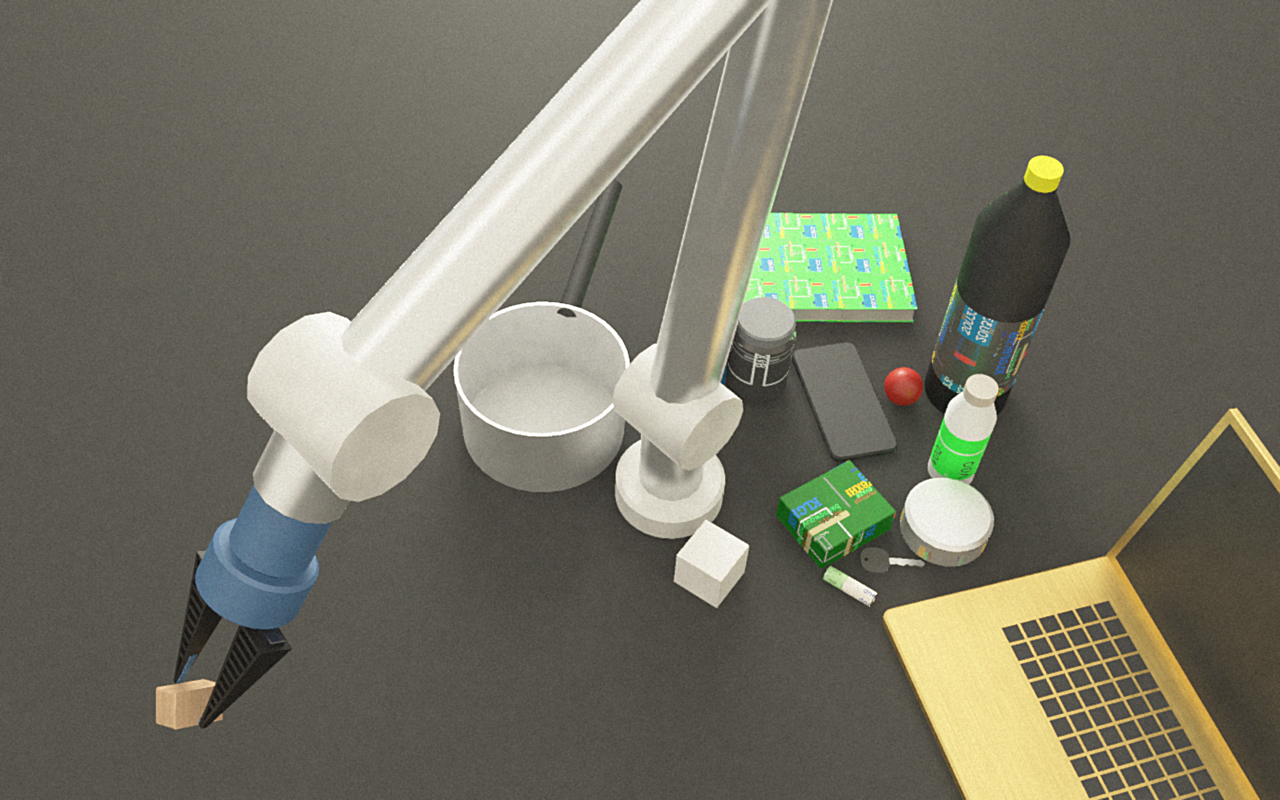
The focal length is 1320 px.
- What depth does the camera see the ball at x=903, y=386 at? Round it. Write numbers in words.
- one hundred thirty-six centimetres
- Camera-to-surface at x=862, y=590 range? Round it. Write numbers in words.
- one hundred twenty-three centimetres
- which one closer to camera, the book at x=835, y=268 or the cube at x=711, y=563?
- the cube
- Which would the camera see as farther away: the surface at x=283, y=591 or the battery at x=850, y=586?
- the battery at x=850, y=586
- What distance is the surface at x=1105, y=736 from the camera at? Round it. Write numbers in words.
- one hundred fifteen centimetres
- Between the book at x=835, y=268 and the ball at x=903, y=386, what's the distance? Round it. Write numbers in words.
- nineteen centimetres
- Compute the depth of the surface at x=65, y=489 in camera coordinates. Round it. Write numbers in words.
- one hundred twenty-nine centimetres
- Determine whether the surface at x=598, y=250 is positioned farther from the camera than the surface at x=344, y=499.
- yes
